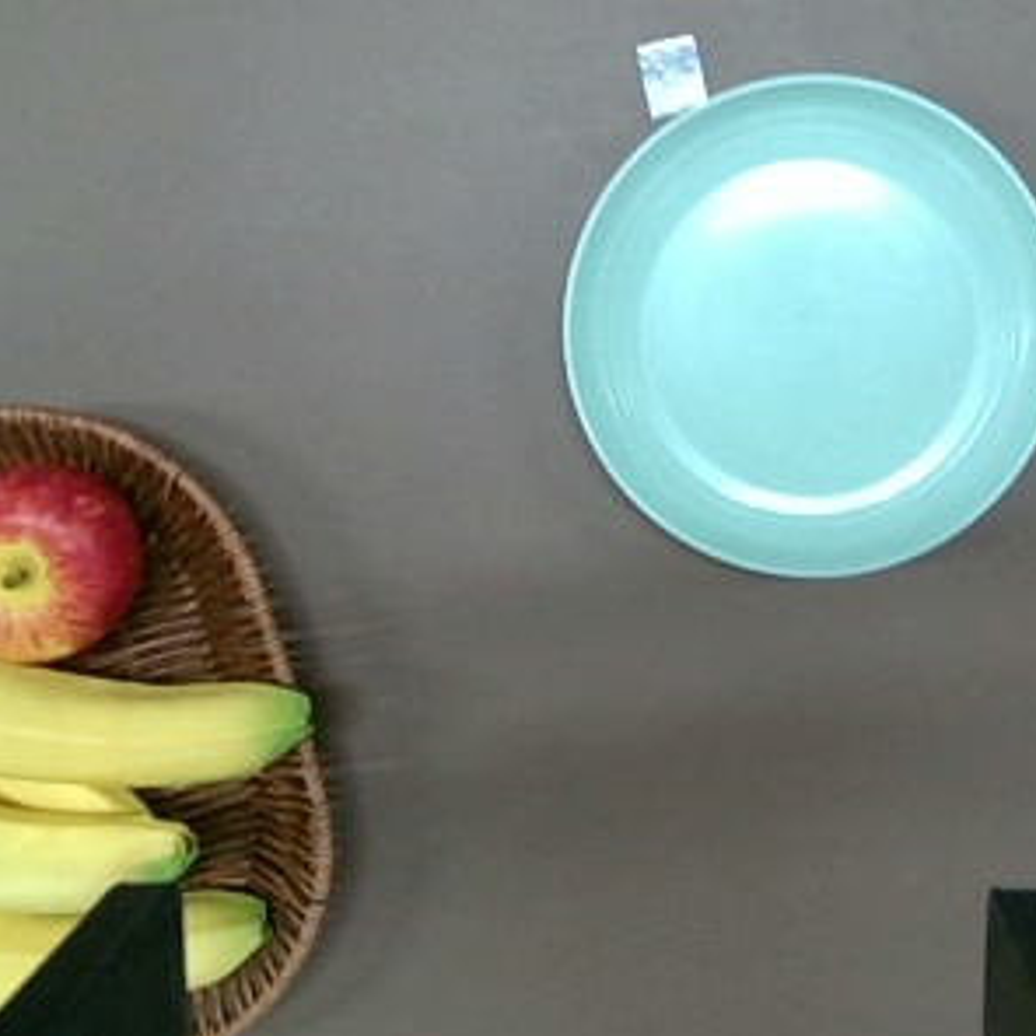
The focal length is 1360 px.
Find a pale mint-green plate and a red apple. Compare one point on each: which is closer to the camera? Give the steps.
Pale mint-green plate: at (817, 302), depth ≈ 54.8 cm
Red apple: at (29, 547), depth ≈ 49.0 cm
Depths: 49.0 < 54.8
Closer to the camera: red apple
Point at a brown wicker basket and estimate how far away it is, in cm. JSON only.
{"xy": [201, 624], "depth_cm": 55.0}
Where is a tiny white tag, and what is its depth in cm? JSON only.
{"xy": [670, 57], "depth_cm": 54.5}
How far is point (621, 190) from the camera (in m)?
0.524
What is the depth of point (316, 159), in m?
0.547
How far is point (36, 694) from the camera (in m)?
0.496
